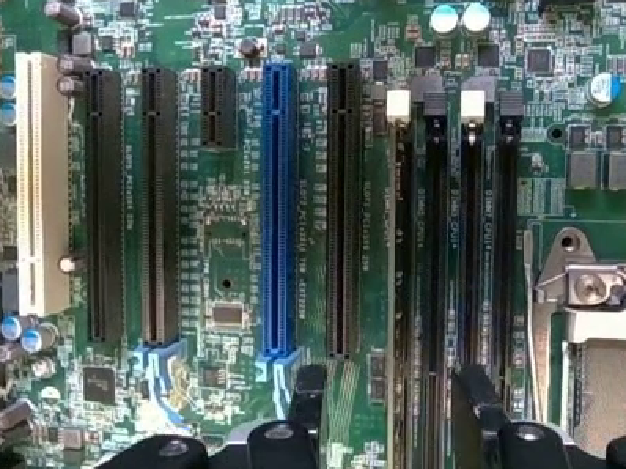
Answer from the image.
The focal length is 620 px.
Euclidean the ram seen at 403,296–point 250,188:
0.060 m.
farther one between point 466,293 and point 175,406:
Point 175,406.
farther item, point 73,263 vs point 574,84:
Point 73,263.
estimated depth of the ram seen at 403,296:
0.190 m.
point 257,255 distance to camera:
0.203 m.
distance camera to point 365,402:
0.199 m.
